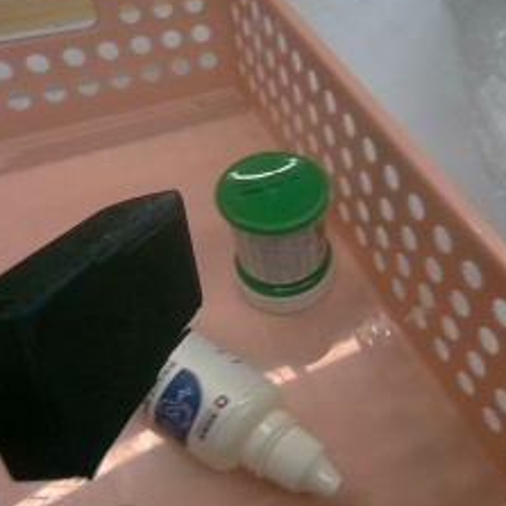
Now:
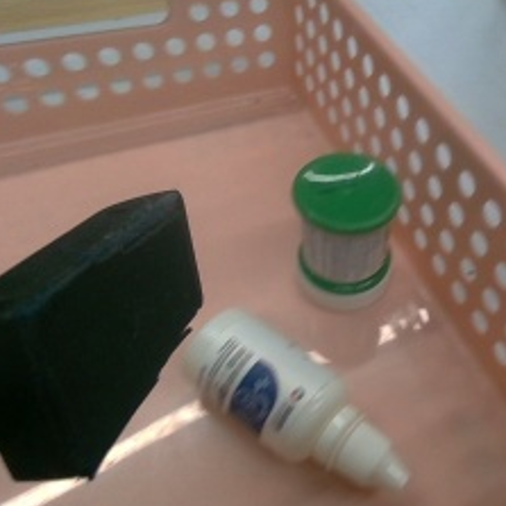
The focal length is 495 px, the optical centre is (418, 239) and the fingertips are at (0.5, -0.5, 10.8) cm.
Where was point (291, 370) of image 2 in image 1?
[216, 378]
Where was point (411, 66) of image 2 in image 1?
[336, 61]
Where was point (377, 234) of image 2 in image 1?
[306, 233]
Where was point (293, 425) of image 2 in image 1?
[219, 433]
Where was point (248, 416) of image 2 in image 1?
[173, 426]
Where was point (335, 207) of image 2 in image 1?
[259, 207]
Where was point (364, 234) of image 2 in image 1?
[290, 234]
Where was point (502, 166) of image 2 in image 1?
[421, 158]
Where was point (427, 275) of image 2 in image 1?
[370, 272]
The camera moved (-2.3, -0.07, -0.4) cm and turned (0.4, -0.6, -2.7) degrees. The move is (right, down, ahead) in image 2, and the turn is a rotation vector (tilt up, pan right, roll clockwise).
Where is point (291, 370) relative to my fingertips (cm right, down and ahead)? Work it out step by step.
Same point in image 1: (216, 378)
Lens distortion: small
Without the rotation = (216, 378) rotated by (-0.4, 0.6, 2.7) degrees = (215, 372)
Shift in x = 215 − 291 = -76 px
Pixels from centre = 215 − 418 = -203 px
Depth = (focal length × move right − pixels from centre × move ahead) ÷ shift = (495 × (-2.3) − (-203) × (-0.4)) ÷ (-76) = (-1138.5 − 81.2) ÷ (-76) = -1219.7 ÷ (-76) = 16.0 cm
Right of the camera = (x − centre x) × depth ÷ focal length = (291 − 418) × 16.0 ÷ 495 = -4.1 cm
Down from the camera = (y − centre y) × depth ÷ focal length = (370 − 239) × 16.0 ÷ 495 = 4.2 cm
Offset = (right, down, depth) − fingertips = (-4.1, 4.2, 16.0) − (0.5, -0.5, 10.8) = (-4.6, 4.7, 5.2) cm
Between the fingers? no
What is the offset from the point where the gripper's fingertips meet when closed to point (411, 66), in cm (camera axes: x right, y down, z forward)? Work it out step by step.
Same point in image 1: (336, 61)
Lens distortion: small
Without the rotation = (336, 61) rotated by (-0.4, 0.6, 2.7) degrees = (350, 62)
Shift in x = 350 − 411 = -61 px
Pixels from centre = 350 − 418 = -68 px
Depth = (focal length × move right − pixels from centre × move ahead) ÷ shift = (495 × (-2.3) − (-68) × (-0.4)) ÷ (-61) = (-1138.5 − 27.2) ÷ (-61) = -1165.7 ÷ (-61) = 19.1 cm
Right of the camera = (x − centre x) × depth ÷ focal length = (411 − 418) × 19.1 ÷ 495 = -0.3 cm
Down from the camera = (y − centre y) × depth ÷ focal length = (66 − 239) × 19.1 ÷ 495 = -6.7 cm
Offset = (right, down, depth) − fingertips = (-0.3, -6.7, 19.1) − (0.5, -0.5, 10.8) = (-0.8, -6.2, 8.3) cm
Between the fingers? no
